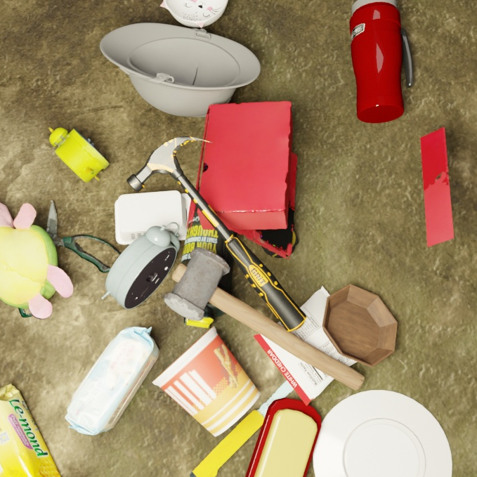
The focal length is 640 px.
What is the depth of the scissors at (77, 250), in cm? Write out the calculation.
Edge pixels: (54, 202), (21, 315)
Real span across the line of sight ≈ 19.7 cm
Apparent span = sqrt((54 - 21)^2 + (315 - 202)^2) = 118 px
Distance = focal length * real span / apparent span = 640 * 19.7 / 118 = 106.8 cm
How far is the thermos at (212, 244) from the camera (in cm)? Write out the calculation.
Edge pixels: (196, 205), (205, 328)
Real span across the line of sight ≈ 19.6 cm
Apparent span = sqrt((205 - 196)^2 + (328 - 205)^2) = 123 px
Distance = focal length * real span / apparent span = 640 * 19.6 / 123 = 102.0 cm
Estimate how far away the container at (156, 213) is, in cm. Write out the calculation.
Edge pixels: (114, 220), (188, 214)
Real span across the line of sight ≈ 12.1 cm
Apparent span = sqrt((188 - 114)^2 + (220 - 214)^2) = 74 px
Distance = focal length * real span / apparent span = 640 * 12.1 / 74 = 104.6 cm
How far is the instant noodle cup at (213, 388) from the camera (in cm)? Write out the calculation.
Edge pixels: (181, 354), (240, 418)
Real span across the line of sight ≈ 13.1 cm
Apparent span = sqrt((240 - 181)^2 + (418 - 354)^2) = 87 px
Distance = focal length * real span / apparent span = 640 * 13.1 / 87 = 96.4 cm
